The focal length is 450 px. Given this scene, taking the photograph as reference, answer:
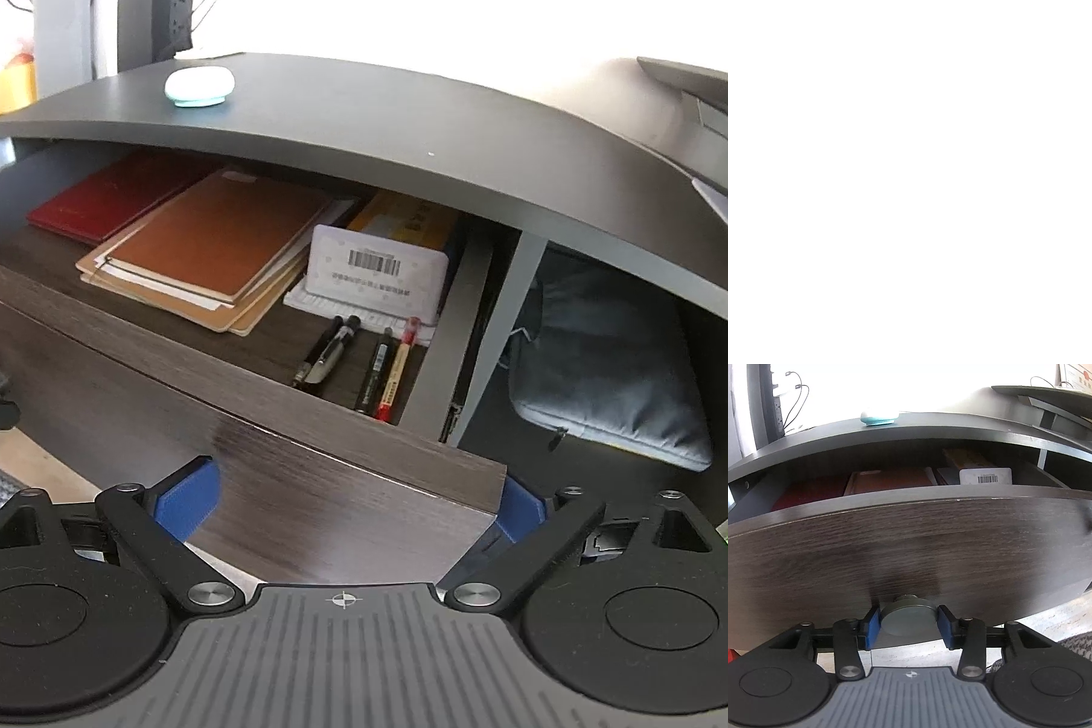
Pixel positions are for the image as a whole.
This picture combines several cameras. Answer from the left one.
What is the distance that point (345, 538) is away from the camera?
144 mm

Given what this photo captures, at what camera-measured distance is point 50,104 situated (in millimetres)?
350

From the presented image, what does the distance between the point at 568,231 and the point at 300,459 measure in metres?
0.195

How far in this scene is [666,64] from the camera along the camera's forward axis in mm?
332

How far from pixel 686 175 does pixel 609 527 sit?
0.568m

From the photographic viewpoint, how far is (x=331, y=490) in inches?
5.18

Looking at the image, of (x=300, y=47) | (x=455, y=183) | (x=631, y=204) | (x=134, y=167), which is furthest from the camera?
(x=300, y=47)

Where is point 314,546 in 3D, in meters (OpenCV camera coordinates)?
(-0.018, 0.067, 0.154)

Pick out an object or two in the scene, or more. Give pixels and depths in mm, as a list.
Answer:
- brown notebook (219,241): 379 mm
- white barcode card (379,271): 302 mm
- grey padded sleeve (612,380): 450 mm
- red book (111,199): 428 mm
- yellow box (406,223): 369 mm

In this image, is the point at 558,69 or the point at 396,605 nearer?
the point at 396,605

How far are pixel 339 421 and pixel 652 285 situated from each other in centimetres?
66.8

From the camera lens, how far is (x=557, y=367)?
0.463 metres

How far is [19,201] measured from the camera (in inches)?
14.97

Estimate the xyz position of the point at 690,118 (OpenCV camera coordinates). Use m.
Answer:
(0.390, -0.289, 0.366)

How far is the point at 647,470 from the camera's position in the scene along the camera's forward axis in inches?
17.14

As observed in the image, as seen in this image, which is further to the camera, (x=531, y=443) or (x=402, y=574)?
(x=531, y=443)

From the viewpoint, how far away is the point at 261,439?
0.130 meters

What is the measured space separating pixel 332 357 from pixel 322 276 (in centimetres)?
6.0
